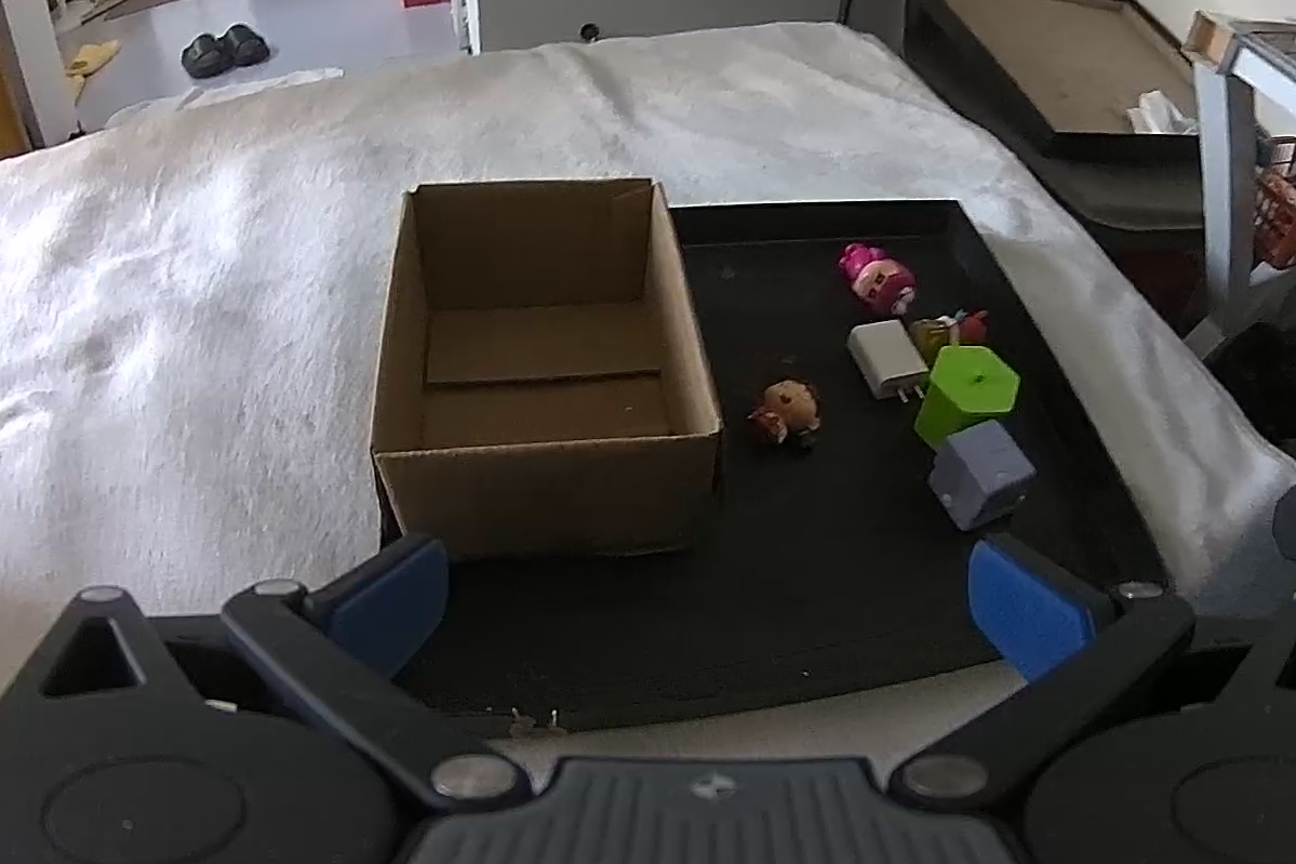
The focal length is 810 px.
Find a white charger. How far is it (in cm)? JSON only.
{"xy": [885, 358], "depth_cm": 48.3}
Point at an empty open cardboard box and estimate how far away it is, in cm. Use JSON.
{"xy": [545, 373], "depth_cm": 45.6}
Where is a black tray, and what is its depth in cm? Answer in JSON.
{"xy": [828, 633], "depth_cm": 37.1}
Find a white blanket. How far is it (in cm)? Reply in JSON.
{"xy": [123, 330], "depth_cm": 47.9}
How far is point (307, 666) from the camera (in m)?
0.07
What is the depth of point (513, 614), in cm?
36.1
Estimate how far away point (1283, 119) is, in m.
0.75
